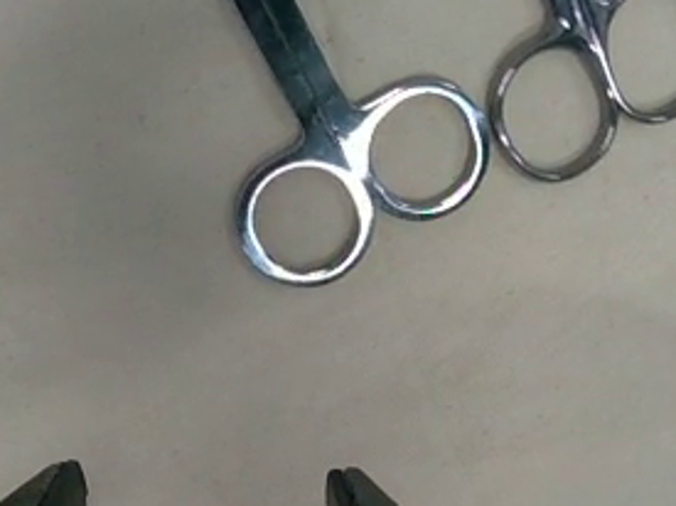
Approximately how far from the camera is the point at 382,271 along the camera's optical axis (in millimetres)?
202

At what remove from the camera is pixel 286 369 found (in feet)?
0.67

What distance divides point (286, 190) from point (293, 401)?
0.05m

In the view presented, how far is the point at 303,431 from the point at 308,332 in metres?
0.02

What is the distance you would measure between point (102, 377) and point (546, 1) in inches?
4.45

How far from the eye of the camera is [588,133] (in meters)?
0.20

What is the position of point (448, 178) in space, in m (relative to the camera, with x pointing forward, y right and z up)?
(0.200, 0.022, 0.014)

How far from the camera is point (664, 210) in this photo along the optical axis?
214mm

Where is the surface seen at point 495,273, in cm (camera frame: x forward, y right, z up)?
(20.9, 3.3, -0.5)

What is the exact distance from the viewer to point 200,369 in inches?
7.82

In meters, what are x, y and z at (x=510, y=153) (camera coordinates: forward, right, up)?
(0.200, 0.034, 0.019)

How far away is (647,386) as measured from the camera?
0.23m

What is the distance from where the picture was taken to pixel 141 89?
0.590 feet

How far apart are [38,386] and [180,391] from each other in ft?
0.10

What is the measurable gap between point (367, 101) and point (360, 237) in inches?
1.05

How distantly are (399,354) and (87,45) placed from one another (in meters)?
0.09

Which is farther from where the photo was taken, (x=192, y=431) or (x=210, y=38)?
(x=192, y=431)

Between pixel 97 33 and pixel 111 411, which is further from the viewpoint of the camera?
pixel 111 411

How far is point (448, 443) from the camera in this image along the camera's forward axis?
0.22 m

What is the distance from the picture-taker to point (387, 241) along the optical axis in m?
0.20
